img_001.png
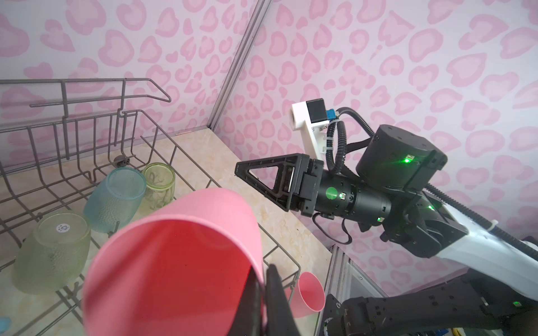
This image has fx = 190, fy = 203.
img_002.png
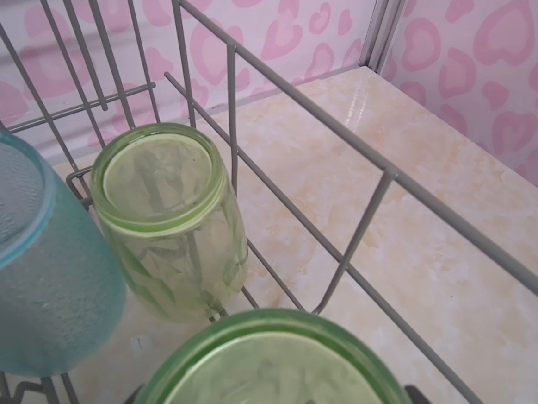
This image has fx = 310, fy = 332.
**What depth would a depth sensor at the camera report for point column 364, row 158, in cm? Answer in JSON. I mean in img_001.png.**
{"value_cm": 23.7}

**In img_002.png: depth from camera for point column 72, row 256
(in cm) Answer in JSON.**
{"value_cm": 12.4}

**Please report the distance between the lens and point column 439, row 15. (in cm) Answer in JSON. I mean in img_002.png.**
{"value_cm": 47.3}

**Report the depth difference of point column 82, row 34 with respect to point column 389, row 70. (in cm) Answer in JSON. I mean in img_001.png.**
{"value_cm": -19.2}

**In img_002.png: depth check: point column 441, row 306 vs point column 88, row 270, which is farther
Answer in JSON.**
{"value": "point column 441, row 306"}

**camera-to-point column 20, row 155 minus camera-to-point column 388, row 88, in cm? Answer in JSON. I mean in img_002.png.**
{"value_cm": -37.6}

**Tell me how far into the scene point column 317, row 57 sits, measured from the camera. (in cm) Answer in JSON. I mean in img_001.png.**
{"value_cm": 61.7}

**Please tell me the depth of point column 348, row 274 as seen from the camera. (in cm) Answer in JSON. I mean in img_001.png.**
{"value_cm": 68.8}

